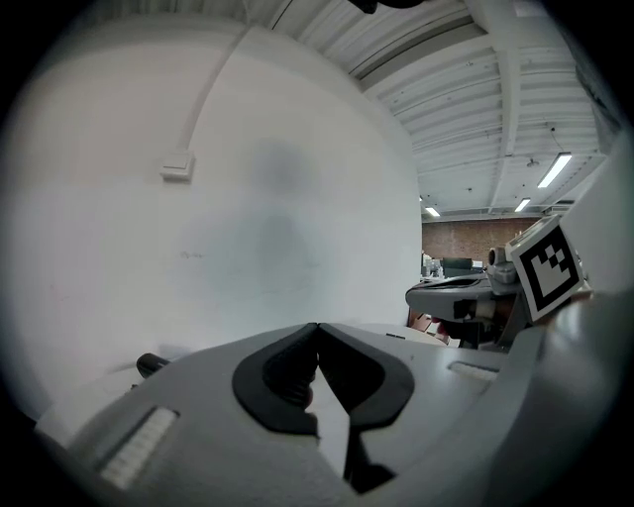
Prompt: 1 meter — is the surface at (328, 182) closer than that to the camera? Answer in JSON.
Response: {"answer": true}

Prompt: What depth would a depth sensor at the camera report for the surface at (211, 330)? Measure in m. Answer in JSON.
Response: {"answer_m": 0.389}

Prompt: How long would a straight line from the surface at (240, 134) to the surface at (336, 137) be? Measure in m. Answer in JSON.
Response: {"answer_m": 0.503}

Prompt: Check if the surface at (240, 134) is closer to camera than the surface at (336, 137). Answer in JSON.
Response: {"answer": true}

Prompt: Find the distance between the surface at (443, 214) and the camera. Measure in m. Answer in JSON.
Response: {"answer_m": 4.337}

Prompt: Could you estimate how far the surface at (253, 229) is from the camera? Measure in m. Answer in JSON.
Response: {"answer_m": 0.471}

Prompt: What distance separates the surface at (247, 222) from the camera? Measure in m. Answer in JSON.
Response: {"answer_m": 0.458}

